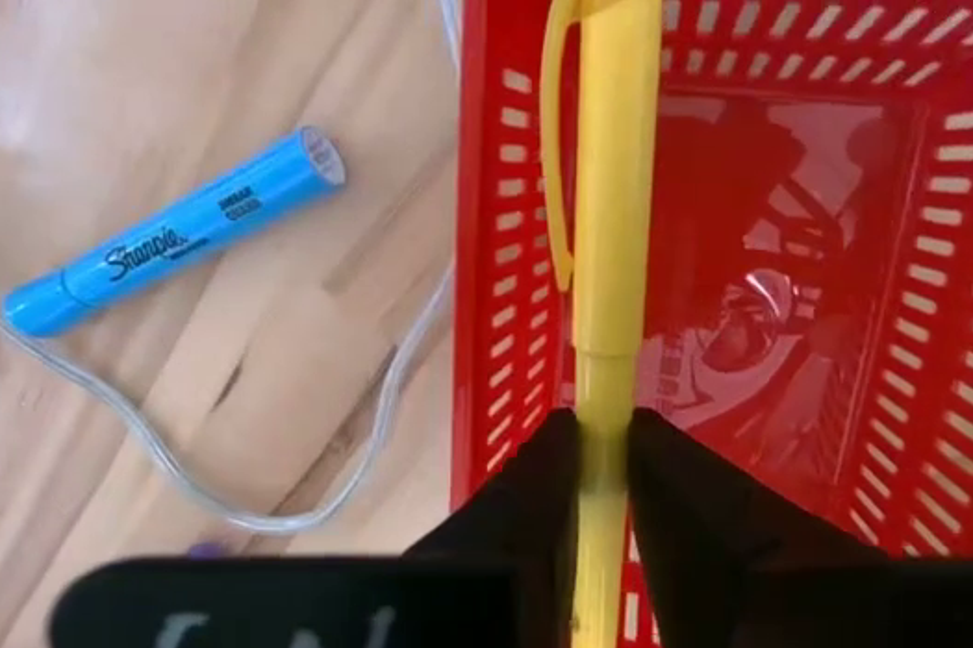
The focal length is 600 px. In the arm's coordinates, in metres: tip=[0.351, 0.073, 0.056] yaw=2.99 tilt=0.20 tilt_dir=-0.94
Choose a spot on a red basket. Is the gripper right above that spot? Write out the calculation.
Red basket: pixel (510, 276)
Where the gripper would land: (607, 441)
Offset right in the image ≈ -0.023 m
Offset up in the image ≈ 0.027 m
Image right, in the arm's axes = (cos(yaw), sin(yaw)) = (cos(2.99), sin(2.99)) = (-0.989, 0.151)
Image up, in the arm's axes = (-sin(yaw), cos(yaw)) = (-0.151, -0.989)
Move = offset right · image right + offset up · image up = -0.023 · (-0.989, 0.151) + 0.027 · (-0.151, -0.989) = (0.019, -0.030) m
New position = tip + move = (0.351, 0.073) + (0.019, -0.030) = (0.370, 0.043) m
Distance to move = √(0.019² + (-0.030)²) = 0.036 m
Lined up (within 0.02 m)? 0.036 ≥ 0.02, so no
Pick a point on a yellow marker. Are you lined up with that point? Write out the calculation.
Yellow marker: pixel (610, 221)
Where the gripper would land: (607, 441)
Offset right in the image ≈ 0.000 m
Offset up in the image ≈ 0.039 m
Image right, in the arm's axes = (cos(yaw), sin(yaw)) = (cos(2.99), sin(2.99)) = (-0.989, 0.151)
Image up, in the arm's axes = (-sin(yaw), cos(yaw)) = (-0.151, -0.989)
Move = offset right · image right + offset up · image up = 0.000 · (-0.989, 0.151) + 0.039 · (-0.151, -0.989) = (-0.006, -0.039) m
New position = tip + move = (0.351, 0.073) + (-0.006, -0.039) = (0.345, 0.034) m
Distance to move = √((-0.006)² + (-0.039)²) = 0.039 m
Lined up (within 0.02 m)? 0.039 ≥ 0.02, so no
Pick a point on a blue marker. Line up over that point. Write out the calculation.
Blue marker: pixel (173, 230)
Where the gripper would land: (607, 441)
Offset right in the image ≈ -0.124 m
Offset up in the image ≈ 0.036 m
Image right, in the arm's axes = (cos(yaw), sin(yaw)) = (cos(2.99), sin(2.99)) = (-0.989, 0.151)
Image up, in the arm's axes = (-sin(yaw), cos(yaw)) = (-0.151, -0.989)
Move = offset right · image right + offset up · image up = -0.124 · (-0.989, 0.151) + 0.036 · (-0.151, -0.989) = (0.117, -0.054) m
New position = tip + move = (0.351, 0.073) + (0.117, -0.054) = (0.468, 0.019) m
Distance to move = √(0.117² + (-0.054)²) = 0.129 m
Lined up to begin with (within 0.02 m)? 0.129 ≥ 0.02, so no
